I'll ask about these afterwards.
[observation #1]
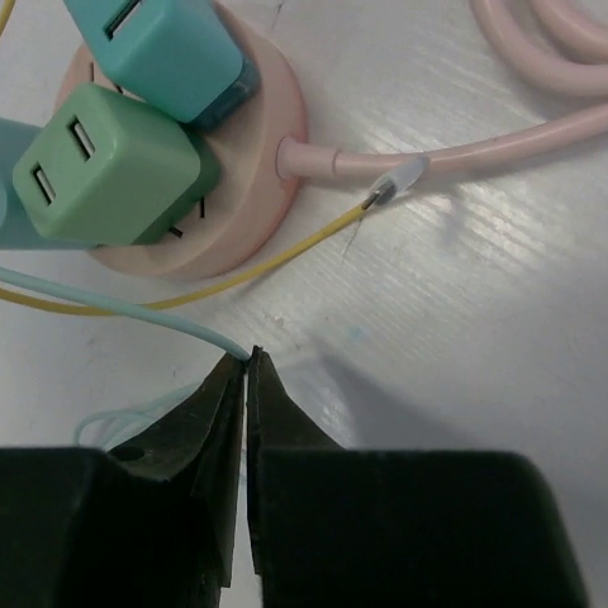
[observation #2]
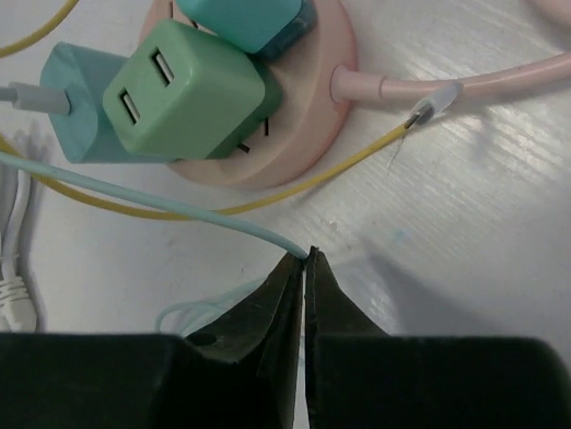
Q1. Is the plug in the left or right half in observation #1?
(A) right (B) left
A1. B

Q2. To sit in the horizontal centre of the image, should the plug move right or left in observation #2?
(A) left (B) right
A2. B

